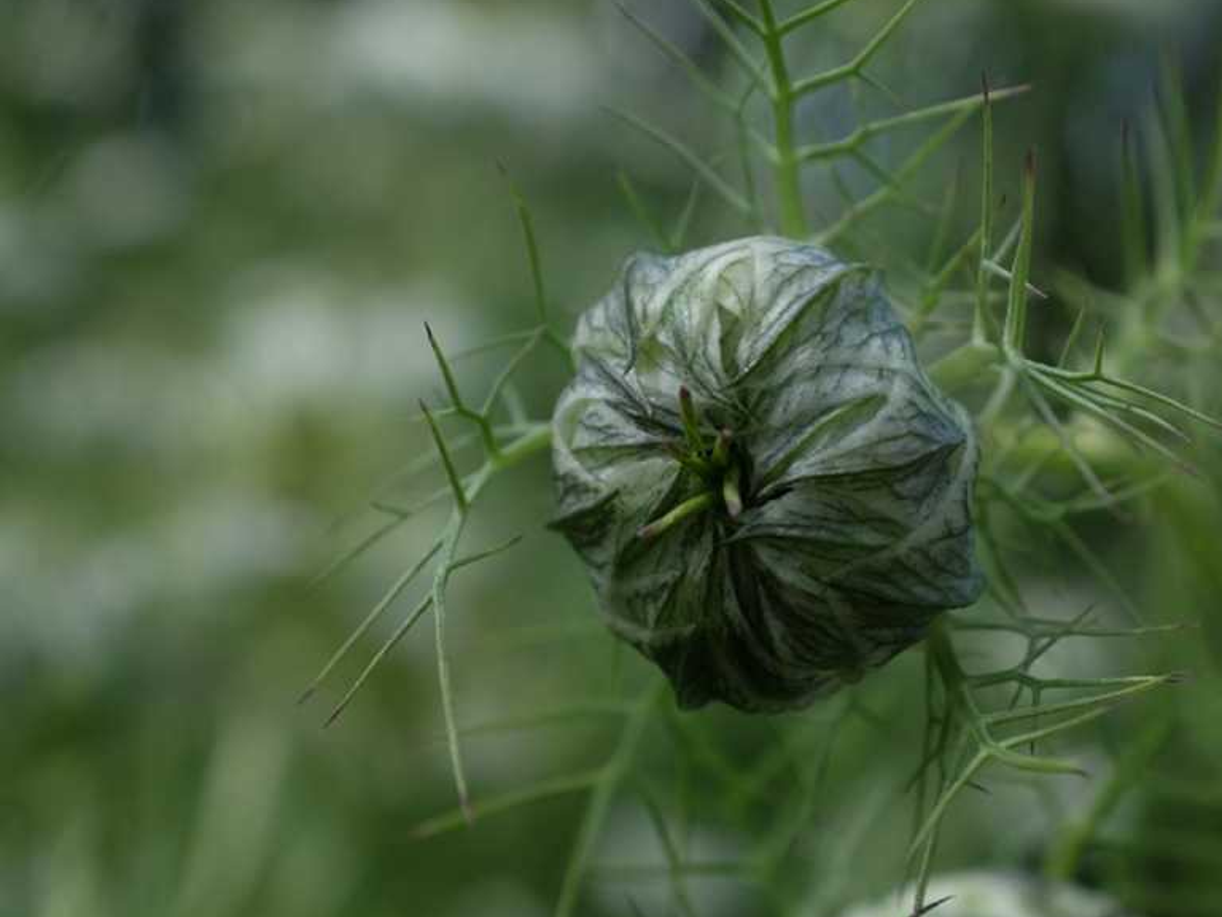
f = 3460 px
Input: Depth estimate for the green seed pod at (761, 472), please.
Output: 152 millimetres
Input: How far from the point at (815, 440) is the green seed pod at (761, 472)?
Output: 3 millimetres
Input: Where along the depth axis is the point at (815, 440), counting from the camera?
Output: 151 millimetres
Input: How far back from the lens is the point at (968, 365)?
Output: 168 millimetres
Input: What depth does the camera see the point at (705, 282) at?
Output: 155 millimetres
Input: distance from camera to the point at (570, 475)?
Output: 157 millimetres
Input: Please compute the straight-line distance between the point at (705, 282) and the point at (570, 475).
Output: 11 millimetres
